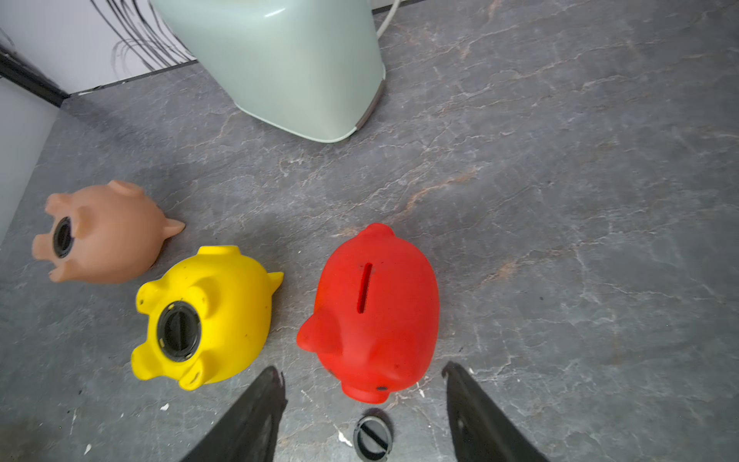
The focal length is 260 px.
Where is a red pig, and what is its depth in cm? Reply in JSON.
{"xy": [370, 331], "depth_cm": 16.6}
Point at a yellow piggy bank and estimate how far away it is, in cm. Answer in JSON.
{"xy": [206, 305], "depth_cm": 20.3}
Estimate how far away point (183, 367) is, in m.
0.212
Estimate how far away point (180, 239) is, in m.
0.370
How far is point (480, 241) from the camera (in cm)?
26.1
